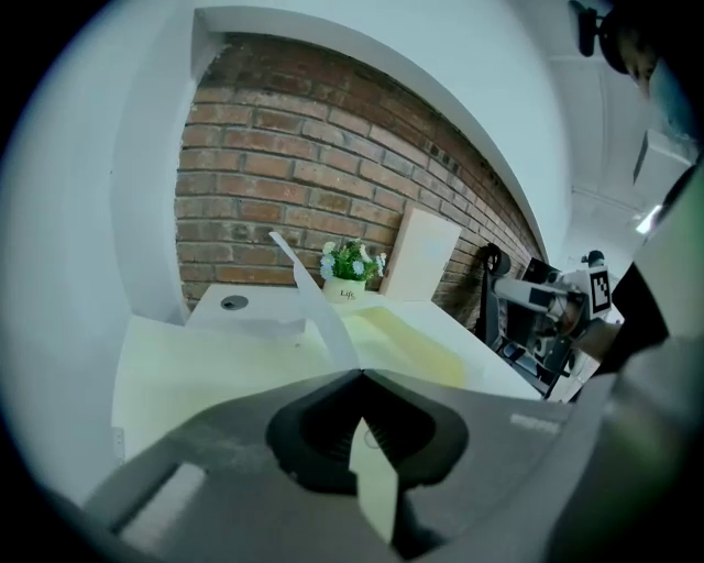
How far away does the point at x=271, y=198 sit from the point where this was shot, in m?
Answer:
Looks like 0.360m.
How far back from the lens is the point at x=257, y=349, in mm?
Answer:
Depth: 262mm.
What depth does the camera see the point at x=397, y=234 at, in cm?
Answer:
Roughly 55.8cm.
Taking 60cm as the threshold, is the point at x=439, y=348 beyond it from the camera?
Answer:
No
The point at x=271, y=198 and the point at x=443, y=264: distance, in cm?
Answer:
It's about 61.3cm.
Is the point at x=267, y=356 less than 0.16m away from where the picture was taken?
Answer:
No
